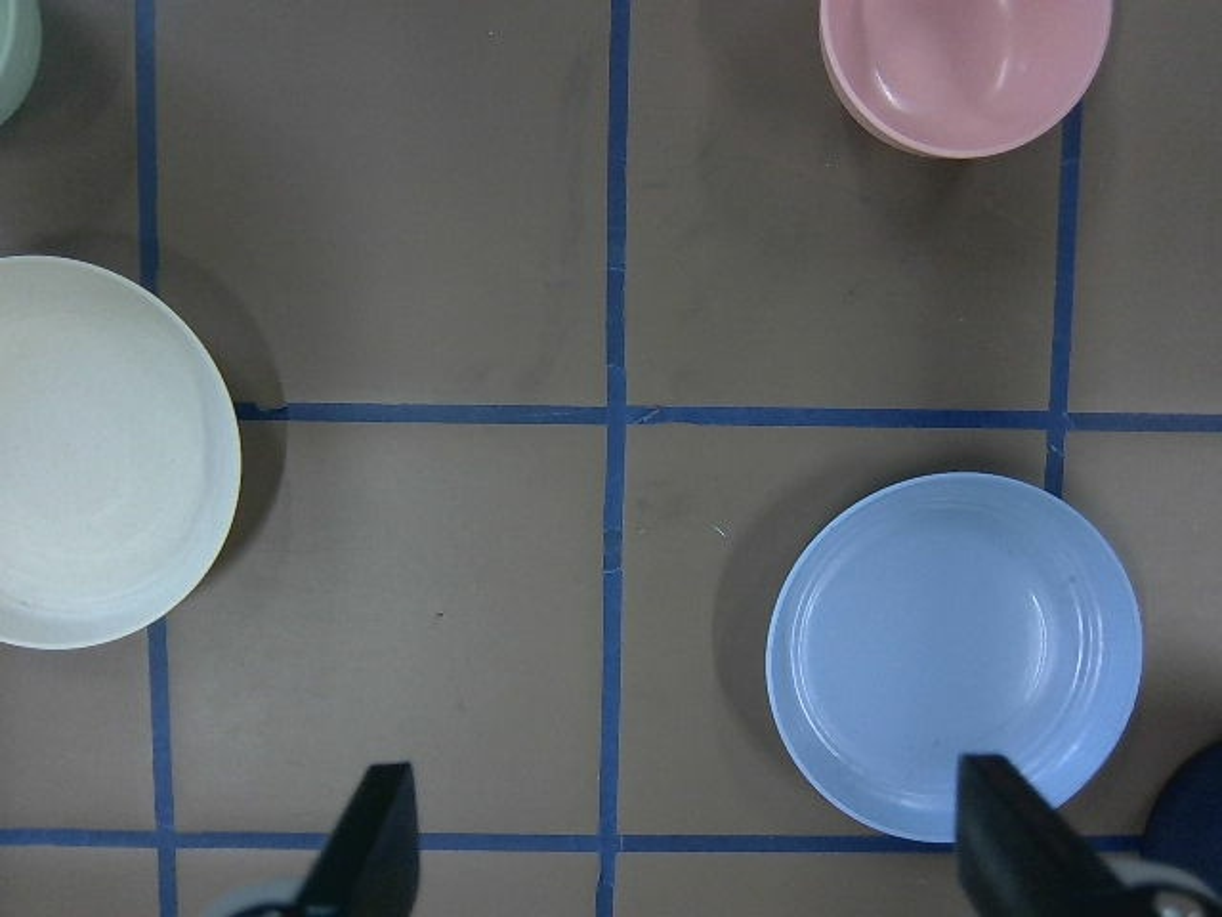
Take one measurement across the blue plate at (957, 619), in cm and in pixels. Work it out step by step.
Real span ~ 19.8 cm
Edges: (774, 710), (1134, 593)
Span in the image = sqrt((1134 - 774)**2 + (710 - 593)**2) = 379 px
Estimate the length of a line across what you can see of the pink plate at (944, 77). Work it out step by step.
Real span ~ 12.2 cm
Edges: (831, 79), (1091, 79)
Span in the image = 1091 - 831 = 260 px
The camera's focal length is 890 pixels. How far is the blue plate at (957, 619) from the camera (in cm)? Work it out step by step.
Depth = focal length * real span / span in the image = 890 * 19.8 / 379 = 46.5 cm
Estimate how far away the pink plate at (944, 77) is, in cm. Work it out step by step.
Depth = focal length * real span / span in the image = 890 * 12.2 / 260 = 41.8 cm
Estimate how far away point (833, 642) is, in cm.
48.5
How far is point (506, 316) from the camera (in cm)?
46.8
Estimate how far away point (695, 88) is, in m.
0.459
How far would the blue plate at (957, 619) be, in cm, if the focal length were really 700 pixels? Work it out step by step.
Depth = focal length * real span / span in the image = 700 * 19.8 / 379 = 36.6 cm
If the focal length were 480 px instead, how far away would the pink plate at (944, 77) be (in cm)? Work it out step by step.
Depth = focal length * real span / span in the image = 480 * 12.2 / 260 = 22.5 cm
